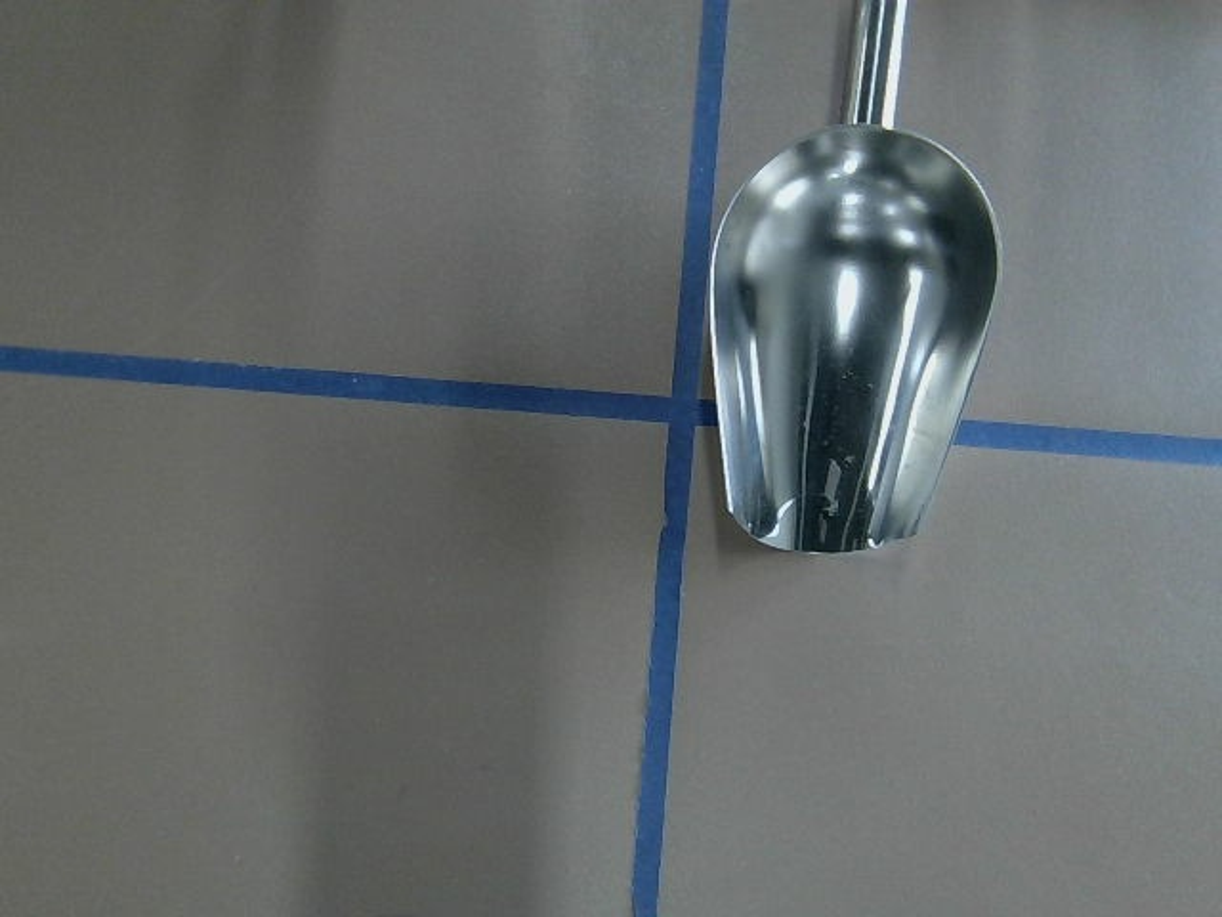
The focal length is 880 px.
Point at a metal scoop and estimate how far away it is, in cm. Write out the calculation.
Position in the image: (854, 253)
Endpoints: (711, 276), (995, 276)
Size in the image = 995 - 711 = 284 px
Actual size: about 9.5 cm
Distance from the camera = focal length * actual size / size in the image = 880 * 9.5 / 284 = 29.4 cm
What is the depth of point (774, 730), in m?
0.328
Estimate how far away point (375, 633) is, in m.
0.333
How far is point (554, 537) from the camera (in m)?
0.334
